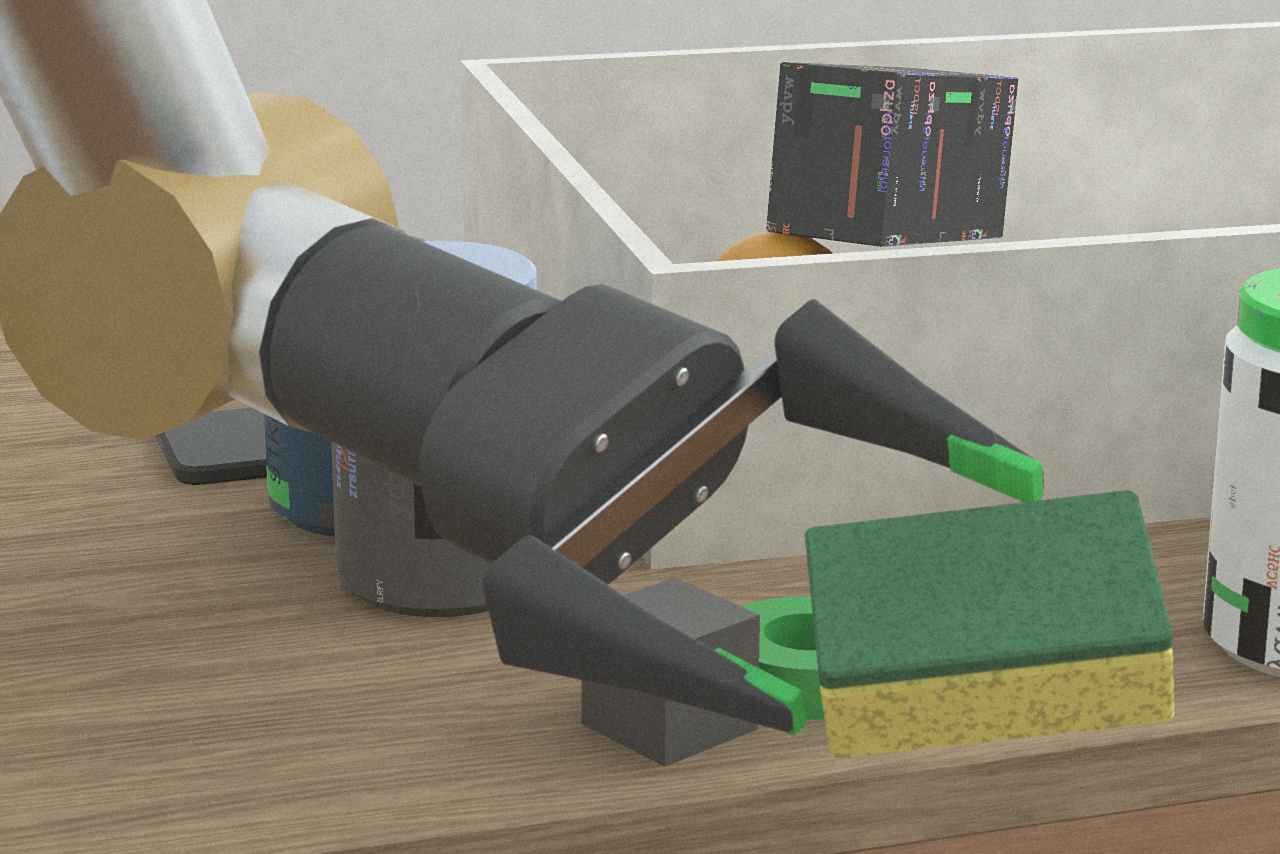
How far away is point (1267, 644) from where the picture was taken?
937 millimetres

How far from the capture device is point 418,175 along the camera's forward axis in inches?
157.88

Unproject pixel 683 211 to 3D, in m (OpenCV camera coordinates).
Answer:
(0.023, -0.114, 1.406)

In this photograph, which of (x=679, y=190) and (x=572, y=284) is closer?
(x=572, y=284)

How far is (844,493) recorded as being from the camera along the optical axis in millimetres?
1046

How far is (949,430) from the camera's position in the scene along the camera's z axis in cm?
73.2

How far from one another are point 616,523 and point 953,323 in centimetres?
33.2

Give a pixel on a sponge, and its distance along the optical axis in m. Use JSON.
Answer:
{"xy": [989, 624], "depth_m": 0.658}

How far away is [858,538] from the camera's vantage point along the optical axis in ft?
2.263

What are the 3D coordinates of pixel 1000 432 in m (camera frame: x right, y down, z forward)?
(0.143, 0.002, 1.054)

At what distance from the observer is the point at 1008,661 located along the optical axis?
2.134 ft

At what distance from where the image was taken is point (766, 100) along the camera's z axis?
1.397 meters

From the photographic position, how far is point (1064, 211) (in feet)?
4.792

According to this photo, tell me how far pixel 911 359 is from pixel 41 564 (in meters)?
0.349

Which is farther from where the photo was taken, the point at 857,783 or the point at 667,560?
the point at 667,560

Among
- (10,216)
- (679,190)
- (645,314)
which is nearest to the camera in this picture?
(645,314)

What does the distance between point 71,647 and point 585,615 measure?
340 mm

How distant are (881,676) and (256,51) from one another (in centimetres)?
335.3
